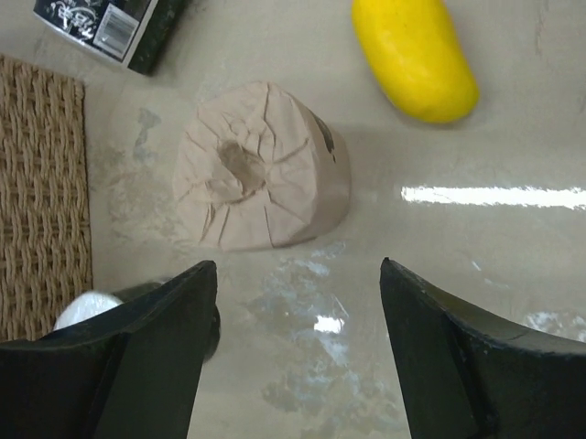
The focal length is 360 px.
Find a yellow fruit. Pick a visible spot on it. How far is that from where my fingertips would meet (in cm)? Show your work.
Where the fingertips would meet: at (296, 268), depth ≈ 14.9 cm
Yellow fruit: at (407, 38), depth ≈ 24.2 cm
Ahead = object depth - fingertip depth = 24.2 - 14.9 = 9.3 cm
Right of the fingertips ≈ 7.4 cm
Down from the fingertips ≈ -14.4 cm
Distance = √(ahead² + right² + down²) = √(9.3² + 7.4² + (-14.4)²) = 18.7 cm
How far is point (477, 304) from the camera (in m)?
0.279
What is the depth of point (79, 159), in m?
0.409
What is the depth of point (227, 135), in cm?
22.1
